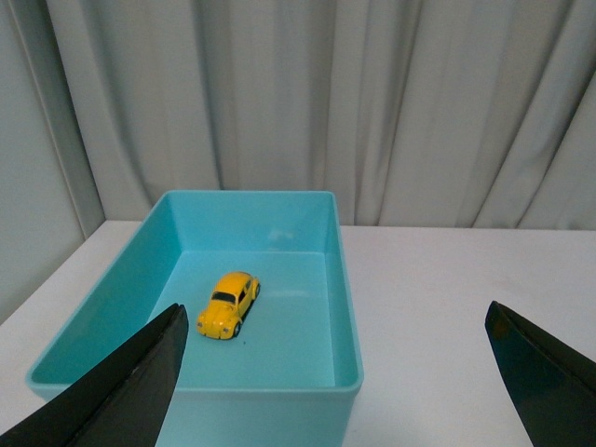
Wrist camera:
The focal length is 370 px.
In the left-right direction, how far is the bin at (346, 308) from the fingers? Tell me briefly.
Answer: About 3.4 centimetres right.
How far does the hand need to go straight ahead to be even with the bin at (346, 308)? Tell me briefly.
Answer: 16.5 centimetres along the approach axis.
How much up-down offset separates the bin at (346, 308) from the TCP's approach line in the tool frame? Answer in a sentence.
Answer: Moving 15.0 centimetres down aligns it.
